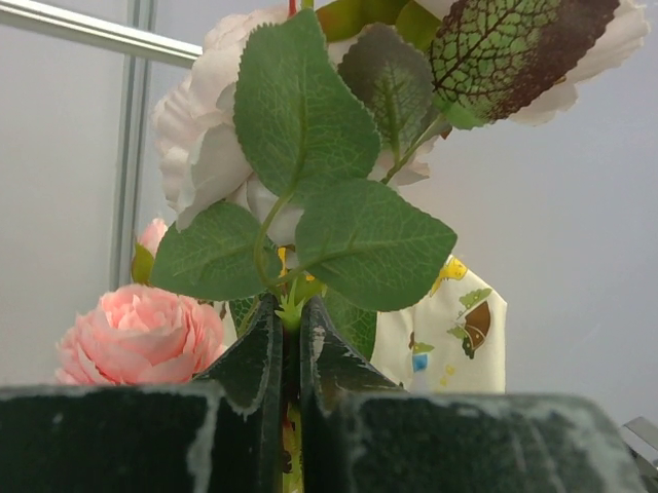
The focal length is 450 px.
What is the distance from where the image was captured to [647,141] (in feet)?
1.78

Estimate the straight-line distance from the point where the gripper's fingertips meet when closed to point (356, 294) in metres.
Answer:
0.05

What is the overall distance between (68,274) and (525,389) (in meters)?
0.69

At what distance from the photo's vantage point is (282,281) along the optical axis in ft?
0.37

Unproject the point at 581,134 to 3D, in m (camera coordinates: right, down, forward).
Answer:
(0.304, -0.136, 0.556)

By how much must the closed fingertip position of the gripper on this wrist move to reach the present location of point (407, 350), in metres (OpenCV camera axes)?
(0.102, 0.101, 0.368)

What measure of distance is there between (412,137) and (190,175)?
2.01 inches

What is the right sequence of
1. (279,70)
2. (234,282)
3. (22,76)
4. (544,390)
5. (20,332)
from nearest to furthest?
(279,70), (234,282), (22,76), (20,332), (544,390)

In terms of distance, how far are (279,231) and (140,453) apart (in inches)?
3.26

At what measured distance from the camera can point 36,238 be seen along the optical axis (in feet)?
1.86

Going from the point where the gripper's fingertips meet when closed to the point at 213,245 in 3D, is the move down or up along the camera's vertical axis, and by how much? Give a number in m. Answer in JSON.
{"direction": "up", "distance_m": 0.019}

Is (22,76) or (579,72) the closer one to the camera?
(579,72)

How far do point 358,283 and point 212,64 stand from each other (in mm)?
61

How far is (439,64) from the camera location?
9.2 centimetres

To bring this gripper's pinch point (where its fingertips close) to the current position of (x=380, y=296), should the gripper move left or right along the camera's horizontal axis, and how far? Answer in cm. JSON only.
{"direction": "right", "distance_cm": 2.4}

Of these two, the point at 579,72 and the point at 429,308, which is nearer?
the point at 579,72

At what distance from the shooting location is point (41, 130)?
1.752 ft

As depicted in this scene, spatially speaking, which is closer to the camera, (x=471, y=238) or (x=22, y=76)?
(x=22, y=76)

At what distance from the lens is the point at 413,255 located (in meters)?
0.10

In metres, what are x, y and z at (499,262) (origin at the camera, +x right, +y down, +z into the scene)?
(0.228, 0.022, 0.614)

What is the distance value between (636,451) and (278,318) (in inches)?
10.95

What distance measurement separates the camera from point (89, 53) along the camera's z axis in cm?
58.5

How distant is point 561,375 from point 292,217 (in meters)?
0.65

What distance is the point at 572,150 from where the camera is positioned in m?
0.56

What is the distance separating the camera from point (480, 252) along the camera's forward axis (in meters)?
0.62

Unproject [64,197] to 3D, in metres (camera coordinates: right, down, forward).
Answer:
(-0.373, -0.069, 0.598)

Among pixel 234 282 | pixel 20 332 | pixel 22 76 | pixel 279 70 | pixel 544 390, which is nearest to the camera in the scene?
pixel 279 70
